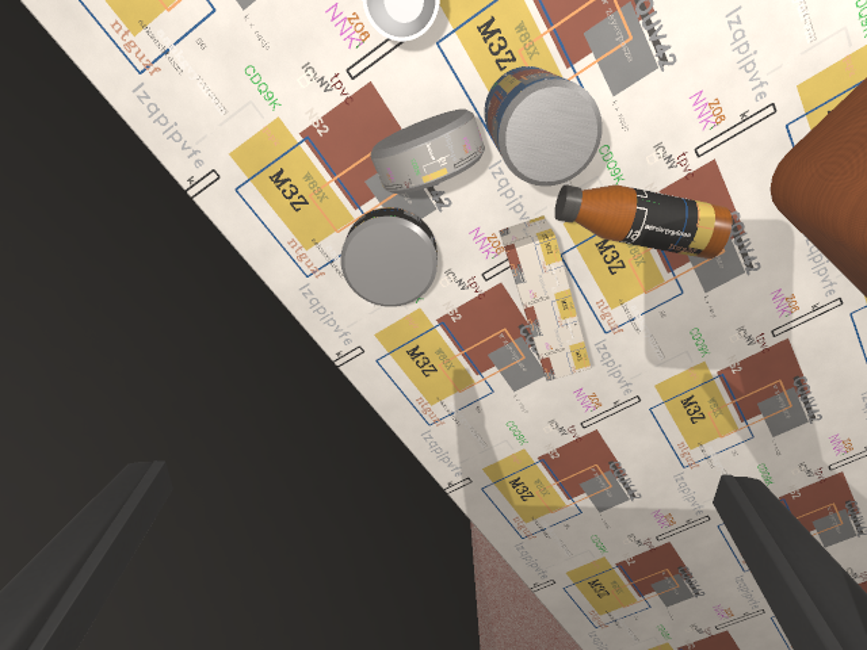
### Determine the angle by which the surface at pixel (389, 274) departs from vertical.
approx. 90 degrees

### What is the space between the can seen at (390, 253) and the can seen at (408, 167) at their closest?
approx. 27 mm

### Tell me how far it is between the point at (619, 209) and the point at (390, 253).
approx. 193 mm

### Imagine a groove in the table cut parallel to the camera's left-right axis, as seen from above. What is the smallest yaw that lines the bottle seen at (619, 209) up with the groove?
approx. 11 degrees

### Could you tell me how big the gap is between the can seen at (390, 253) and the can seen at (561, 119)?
approx. 92 mm

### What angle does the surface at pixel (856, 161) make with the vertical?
approx. 0 degrees

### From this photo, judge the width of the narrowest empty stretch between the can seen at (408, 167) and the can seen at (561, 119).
approx. 7 mm

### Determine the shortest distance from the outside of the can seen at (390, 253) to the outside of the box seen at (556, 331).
approx. 58 mm

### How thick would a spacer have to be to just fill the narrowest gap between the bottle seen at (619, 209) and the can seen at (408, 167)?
approx. 79 mm

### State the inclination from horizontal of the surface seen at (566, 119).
approx. 0 degrees

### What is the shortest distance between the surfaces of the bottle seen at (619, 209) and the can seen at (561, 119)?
approx. 34 mm

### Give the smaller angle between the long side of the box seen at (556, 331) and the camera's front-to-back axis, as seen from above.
approx. 20 degrees

